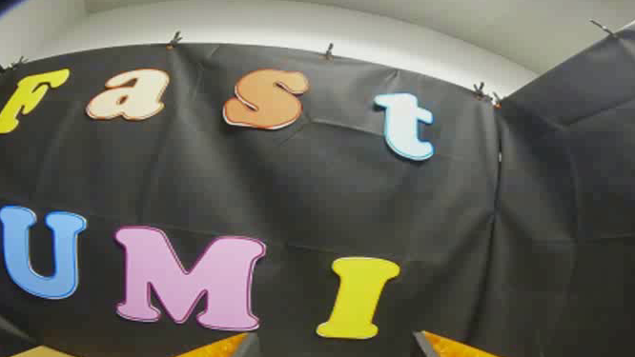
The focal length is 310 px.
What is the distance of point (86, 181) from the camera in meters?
0.56

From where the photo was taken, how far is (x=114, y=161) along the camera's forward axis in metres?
0.60

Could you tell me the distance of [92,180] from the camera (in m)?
0.57

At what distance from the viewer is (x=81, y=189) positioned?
1.811ft

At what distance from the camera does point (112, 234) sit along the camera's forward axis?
0.56 metres
